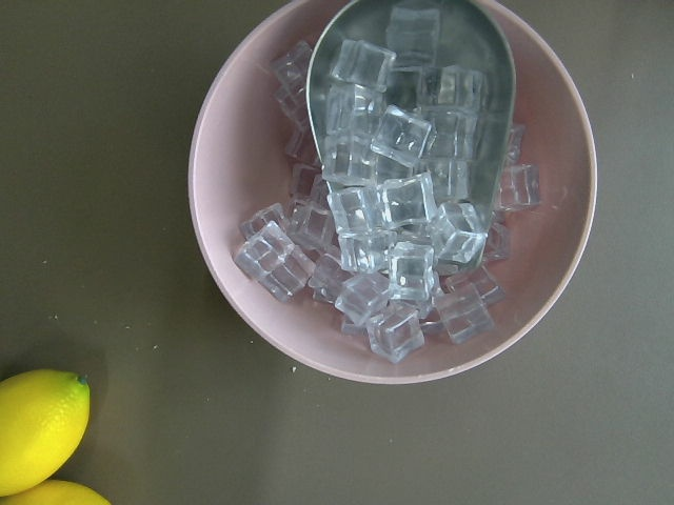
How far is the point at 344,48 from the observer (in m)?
0.245

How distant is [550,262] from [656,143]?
153mm

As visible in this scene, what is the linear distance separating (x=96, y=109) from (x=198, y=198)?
0.504ft

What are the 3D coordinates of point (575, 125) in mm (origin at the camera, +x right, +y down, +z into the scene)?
(118, -62, 242)

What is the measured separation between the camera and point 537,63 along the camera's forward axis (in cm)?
24.3

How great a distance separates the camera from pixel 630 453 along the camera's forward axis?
343 millimetres

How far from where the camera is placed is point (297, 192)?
1.011ft

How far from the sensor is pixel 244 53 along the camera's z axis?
24.0 cm

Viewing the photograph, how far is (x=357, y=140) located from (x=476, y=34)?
74 mm

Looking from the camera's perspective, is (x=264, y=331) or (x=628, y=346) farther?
(x=628, y=346)

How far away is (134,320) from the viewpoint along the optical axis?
0.344 metres

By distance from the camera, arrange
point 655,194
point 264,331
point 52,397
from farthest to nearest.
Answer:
point 655,194 > point 52,397 > point 264,331

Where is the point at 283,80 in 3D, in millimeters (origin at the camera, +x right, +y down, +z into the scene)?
(-30, -95, 272)

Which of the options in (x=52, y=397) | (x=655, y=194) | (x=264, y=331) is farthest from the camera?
(x=655, y=194)

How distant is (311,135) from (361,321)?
0.392 ft

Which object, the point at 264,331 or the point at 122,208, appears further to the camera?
the point at 122,208

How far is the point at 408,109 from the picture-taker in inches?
9.89

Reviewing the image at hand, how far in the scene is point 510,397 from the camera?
34.3cm

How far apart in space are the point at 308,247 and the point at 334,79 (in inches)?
3.74

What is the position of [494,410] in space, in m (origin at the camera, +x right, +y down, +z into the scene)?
(0.110, 0.113, 0.343)

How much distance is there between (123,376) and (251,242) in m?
0.160

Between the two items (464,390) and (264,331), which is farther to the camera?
(464,390)

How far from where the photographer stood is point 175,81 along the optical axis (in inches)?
13.25
